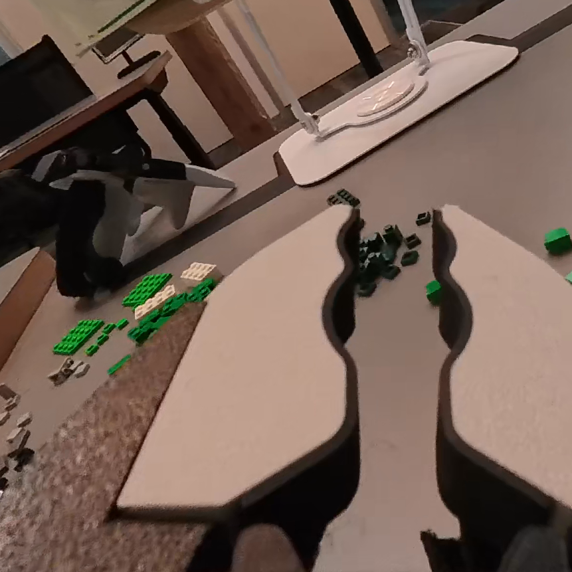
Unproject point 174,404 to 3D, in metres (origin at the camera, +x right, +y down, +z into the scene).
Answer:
(-0.014, 0.016, 0.082)

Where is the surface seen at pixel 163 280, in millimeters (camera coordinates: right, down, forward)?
(-88, -6, 449)

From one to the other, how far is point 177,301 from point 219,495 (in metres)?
0.319

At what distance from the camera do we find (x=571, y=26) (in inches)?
16.00

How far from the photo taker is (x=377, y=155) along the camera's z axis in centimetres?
41.9

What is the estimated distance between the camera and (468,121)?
374 millimetres

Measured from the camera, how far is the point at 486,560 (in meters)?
0.148

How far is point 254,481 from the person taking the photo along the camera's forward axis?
69 millimetres

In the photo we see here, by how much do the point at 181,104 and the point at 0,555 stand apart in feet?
12.859

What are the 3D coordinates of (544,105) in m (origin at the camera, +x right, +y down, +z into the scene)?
(0.176, -0.123, 0.328)

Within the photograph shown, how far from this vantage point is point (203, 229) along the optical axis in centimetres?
50.7

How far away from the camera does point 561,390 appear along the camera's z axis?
0.238 feet

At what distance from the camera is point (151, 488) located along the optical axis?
71mm

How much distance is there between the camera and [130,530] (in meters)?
0.068
